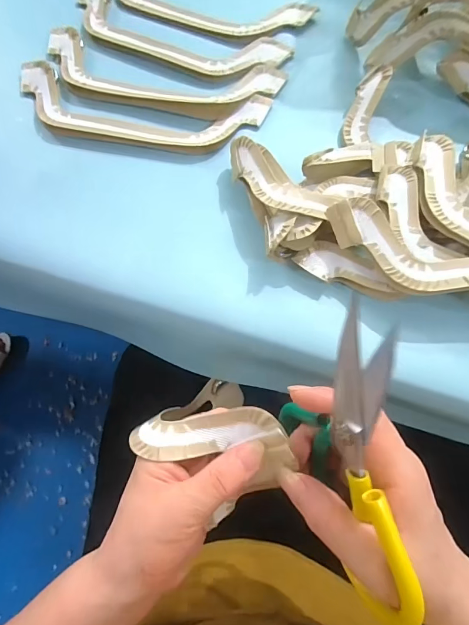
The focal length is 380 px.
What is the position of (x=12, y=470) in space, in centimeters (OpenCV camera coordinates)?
(-56.1, 40.1, 96.1)

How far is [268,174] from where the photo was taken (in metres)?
0.332

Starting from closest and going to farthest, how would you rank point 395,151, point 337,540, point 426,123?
point 337,540 → point 395,151 → point 426,123

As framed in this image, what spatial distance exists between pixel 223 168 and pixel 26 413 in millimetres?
920

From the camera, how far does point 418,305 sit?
316 millimetres

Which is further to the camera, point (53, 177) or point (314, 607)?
point (53, 177)

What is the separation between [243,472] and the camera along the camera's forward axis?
0.210m

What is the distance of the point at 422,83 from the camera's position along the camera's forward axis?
408 millimetres

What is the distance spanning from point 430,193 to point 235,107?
21.4 cm

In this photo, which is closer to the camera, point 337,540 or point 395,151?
point 337,540

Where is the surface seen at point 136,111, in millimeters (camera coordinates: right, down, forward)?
(-104, -211, 400)

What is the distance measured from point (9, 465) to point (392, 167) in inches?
42.52

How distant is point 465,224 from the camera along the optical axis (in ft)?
0.990

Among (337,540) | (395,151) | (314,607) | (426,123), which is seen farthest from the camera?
(426,123)

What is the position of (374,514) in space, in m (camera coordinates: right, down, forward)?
(0.065, 0.095, 0.177)

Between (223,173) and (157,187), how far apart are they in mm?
66

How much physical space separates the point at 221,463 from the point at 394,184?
0.270 meters

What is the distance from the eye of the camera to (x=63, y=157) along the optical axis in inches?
15.35

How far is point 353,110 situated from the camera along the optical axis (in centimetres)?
38.2

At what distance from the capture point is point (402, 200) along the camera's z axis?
1.059 feet

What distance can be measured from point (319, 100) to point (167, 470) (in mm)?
388

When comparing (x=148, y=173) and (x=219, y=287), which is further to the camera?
(x=148, y=173)

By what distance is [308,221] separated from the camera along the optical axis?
321 mm
